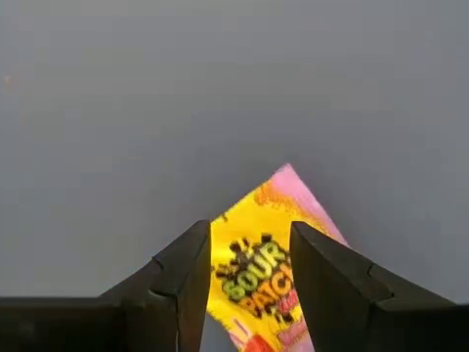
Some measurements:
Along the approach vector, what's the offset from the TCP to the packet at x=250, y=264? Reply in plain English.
The along-axis distance from the fingertips to the packet at x=250, y=264 works out to 0.8 in.
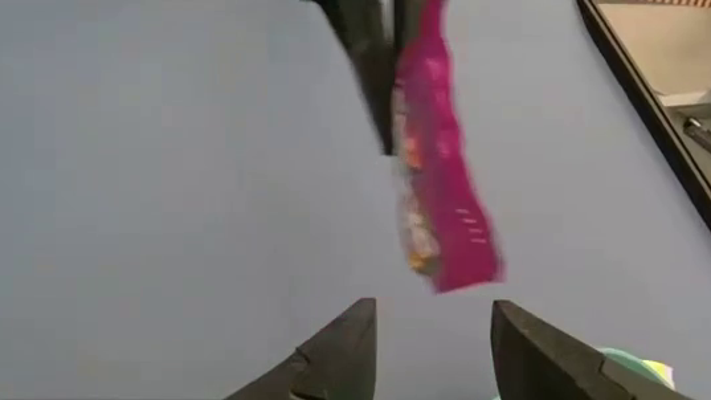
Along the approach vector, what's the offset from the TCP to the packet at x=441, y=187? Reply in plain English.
The along-axis distance from the fingertips to the packet at x=441, y=187 works out to 1.2 in.
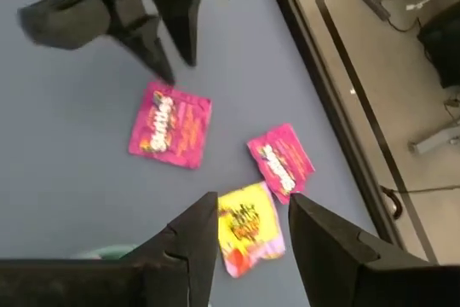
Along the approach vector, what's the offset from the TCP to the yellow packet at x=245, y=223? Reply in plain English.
The along-axis distance from the fingertips to the yellow packet at x=245, y=223 works out to 6.1 in.
